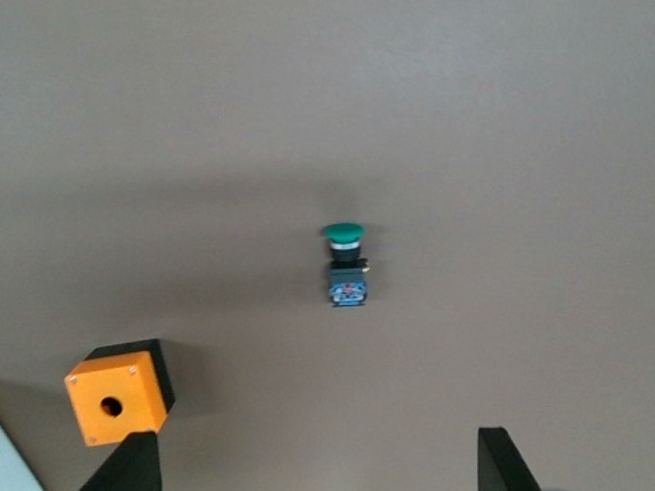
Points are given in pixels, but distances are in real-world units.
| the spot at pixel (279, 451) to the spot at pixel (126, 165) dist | 35.1 cm |
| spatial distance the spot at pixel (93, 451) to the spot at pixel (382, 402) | 33.2 cm |
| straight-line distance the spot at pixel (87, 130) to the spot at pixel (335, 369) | 34.9 cm |
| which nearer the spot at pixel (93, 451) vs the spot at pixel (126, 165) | the spot at pixel (126, 165) |
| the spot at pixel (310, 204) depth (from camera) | 54.4 cm |
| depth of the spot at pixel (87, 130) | 53.2 cm |
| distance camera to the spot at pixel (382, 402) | 59.8 cm |
